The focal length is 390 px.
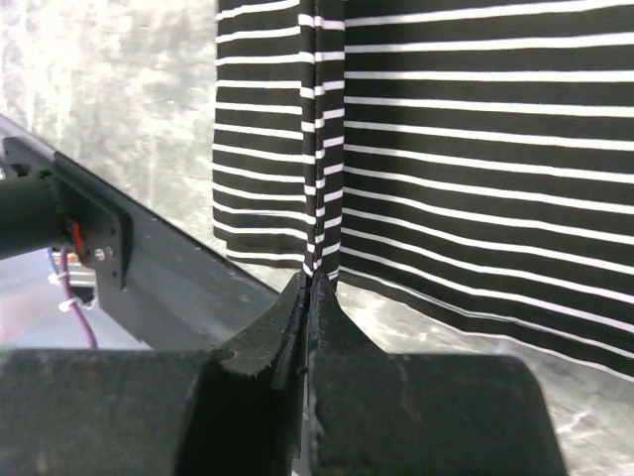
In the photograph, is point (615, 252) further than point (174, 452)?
Yes

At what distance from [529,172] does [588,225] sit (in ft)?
0.085

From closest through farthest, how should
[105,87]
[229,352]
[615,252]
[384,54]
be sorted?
[229,352], [615,252], [384,54], [105,87]

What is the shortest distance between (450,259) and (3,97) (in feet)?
1.449

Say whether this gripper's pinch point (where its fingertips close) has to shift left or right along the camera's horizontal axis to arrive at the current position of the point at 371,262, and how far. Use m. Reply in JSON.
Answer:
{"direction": "right", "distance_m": 0.027}

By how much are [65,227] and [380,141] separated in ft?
0.971

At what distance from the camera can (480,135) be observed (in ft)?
0.456

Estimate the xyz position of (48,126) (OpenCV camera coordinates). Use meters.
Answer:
(-0.241, -0.095, 0.334)

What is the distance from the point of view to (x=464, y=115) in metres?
0.140

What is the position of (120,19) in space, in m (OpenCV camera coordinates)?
(-0.126, -0.134, 0.238)

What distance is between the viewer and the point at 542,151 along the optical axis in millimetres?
130

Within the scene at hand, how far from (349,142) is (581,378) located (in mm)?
128

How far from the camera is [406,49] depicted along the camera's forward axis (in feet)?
0.475

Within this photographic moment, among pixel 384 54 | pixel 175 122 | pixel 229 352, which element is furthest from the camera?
pixel 175 122

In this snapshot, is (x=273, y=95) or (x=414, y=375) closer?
(x=414, y=375)

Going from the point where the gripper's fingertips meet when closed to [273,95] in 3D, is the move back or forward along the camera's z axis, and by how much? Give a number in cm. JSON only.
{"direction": "forward", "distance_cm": 3.7}

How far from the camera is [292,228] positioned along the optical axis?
7.93 inches

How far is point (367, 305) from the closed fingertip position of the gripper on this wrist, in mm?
52

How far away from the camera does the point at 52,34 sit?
0.288 meters

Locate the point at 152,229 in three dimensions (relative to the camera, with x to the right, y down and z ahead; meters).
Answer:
(-0.125, -0.005, 0.280)

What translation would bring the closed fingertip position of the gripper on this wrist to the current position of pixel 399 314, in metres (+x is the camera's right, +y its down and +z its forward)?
(0.040, 0.018, 0.032)

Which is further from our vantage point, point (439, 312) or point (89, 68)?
point (89, 68)

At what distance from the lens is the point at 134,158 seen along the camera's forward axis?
0.889ft

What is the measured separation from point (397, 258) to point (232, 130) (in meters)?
0.111

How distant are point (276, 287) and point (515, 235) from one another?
0.132 meters

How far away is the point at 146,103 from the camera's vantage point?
0.246m

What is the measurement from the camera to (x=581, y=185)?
0.414 feet
